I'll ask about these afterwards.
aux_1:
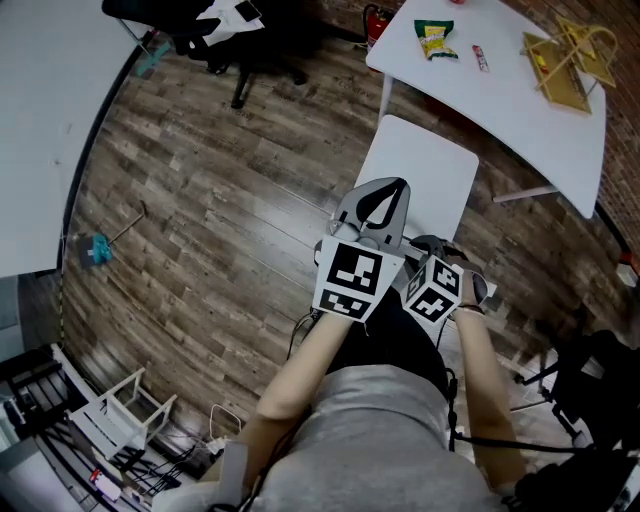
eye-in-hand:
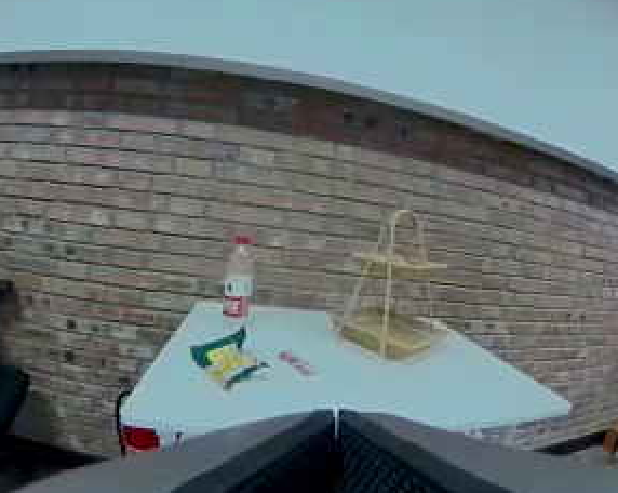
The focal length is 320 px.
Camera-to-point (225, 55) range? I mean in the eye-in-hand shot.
about 768 millimeters
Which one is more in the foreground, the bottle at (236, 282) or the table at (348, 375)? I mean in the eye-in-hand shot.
the table
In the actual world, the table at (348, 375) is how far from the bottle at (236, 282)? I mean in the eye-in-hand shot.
about 327 millimeters
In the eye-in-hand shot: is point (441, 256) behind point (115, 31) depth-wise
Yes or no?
yes
